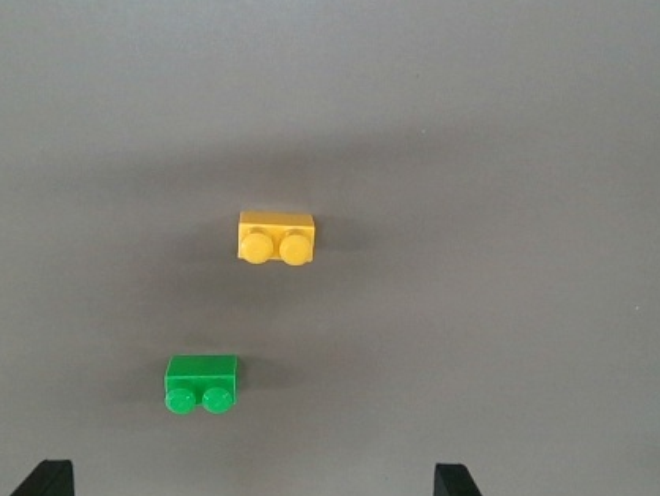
Query: Spatially speaking, is the gripper on the right-hand side of the green two-stud brick at (198, 381)? Answer yes or no.
Result: yes
Query: If the gripper moves 40 in forward, will its fingertips undershoot the green two-stud brick at (198, 381)? Answer yes or no.
Result: no
Query: Hey, how would you shift the yellow block at (270, 236) so it ends up where the green two-stud brick at (198, 381) is? Use the camera's left/right, up/down and forward/back.
Result: left: 2.6 in, down: 5.1 in, forward: 1.8 in
